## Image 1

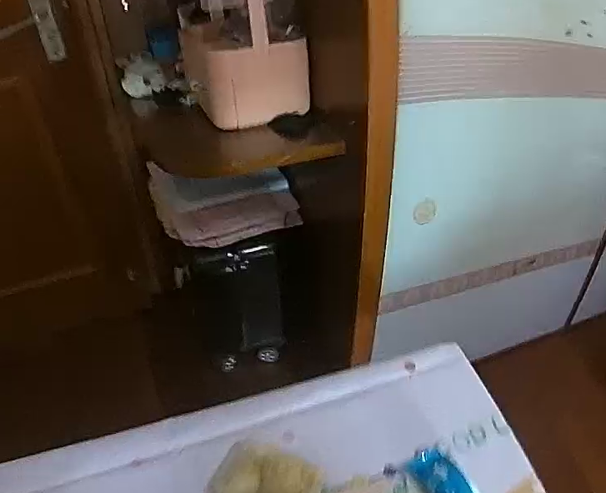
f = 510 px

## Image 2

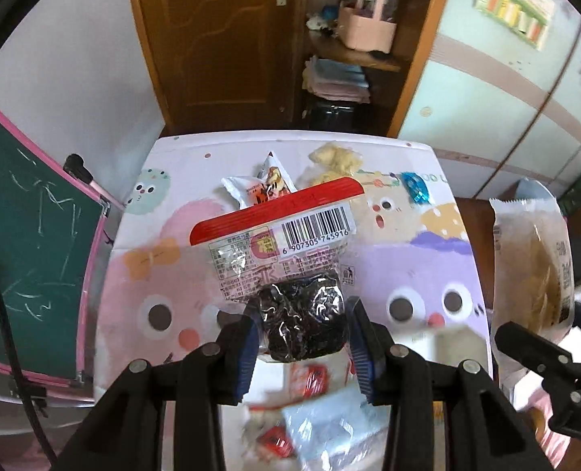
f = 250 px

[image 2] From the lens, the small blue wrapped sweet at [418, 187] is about 41.7 centimetres away.
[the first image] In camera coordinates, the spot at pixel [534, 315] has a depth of 135.6 centimetres.
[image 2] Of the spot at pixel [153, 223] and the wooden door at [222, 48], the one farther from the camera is the wooden door at [222, 48].
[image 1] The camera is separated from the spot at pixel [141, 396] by 127.8 centimetres.
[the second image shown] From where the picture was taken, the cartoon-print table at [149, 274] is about 35.1 centimetres away.
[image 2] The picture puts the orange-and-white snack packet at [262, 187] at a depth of 36.0 centimetres.
